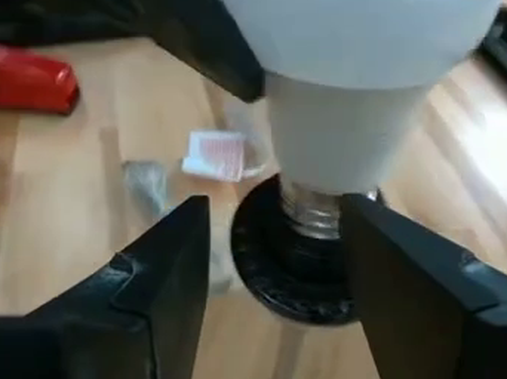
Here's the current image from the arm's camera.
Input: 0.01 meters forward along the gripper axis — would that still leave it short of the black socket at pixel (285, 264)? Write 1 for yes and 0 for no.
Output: 1
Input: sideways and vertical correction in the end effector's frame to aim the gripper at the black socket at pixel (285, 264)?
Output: right by 0.001 meters and down by 0.031 meters
